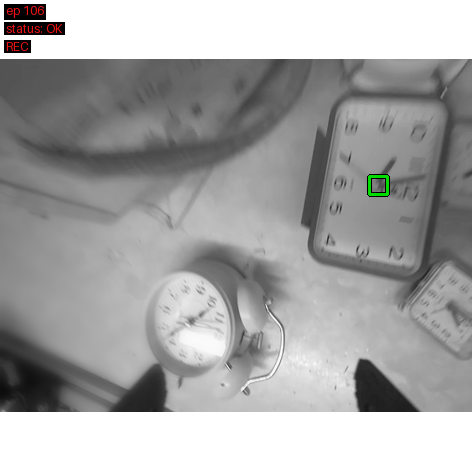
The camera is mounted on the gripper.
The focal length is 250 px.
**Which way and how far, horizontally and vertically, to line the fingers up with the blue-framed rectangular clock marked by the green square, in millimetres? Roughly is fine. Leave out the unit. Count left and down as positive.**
[-109, -27]

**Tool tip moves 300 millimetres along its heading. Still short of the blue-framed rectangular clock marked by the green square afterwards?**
No

